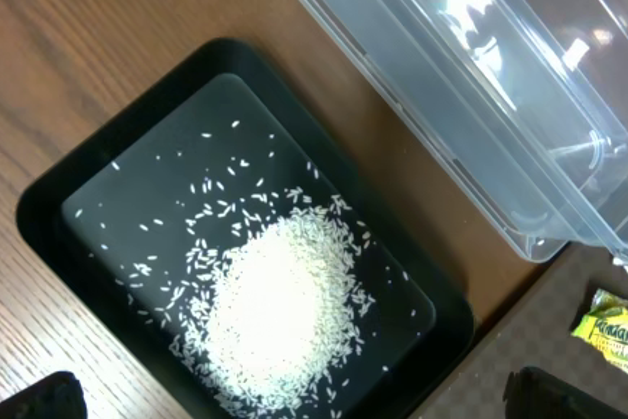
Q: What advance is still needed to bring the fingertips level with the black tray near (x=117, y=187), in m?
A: 0.235
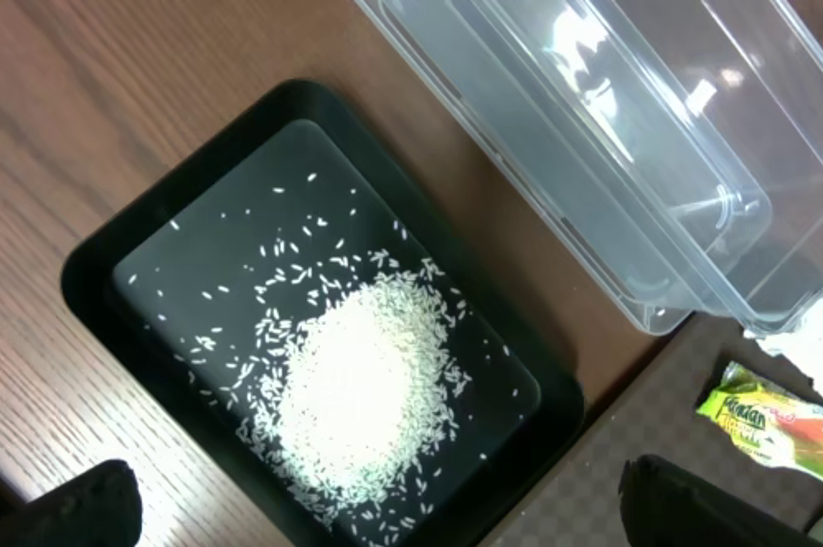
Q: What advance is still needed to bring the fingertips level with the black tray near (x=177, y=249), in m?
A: 0.235
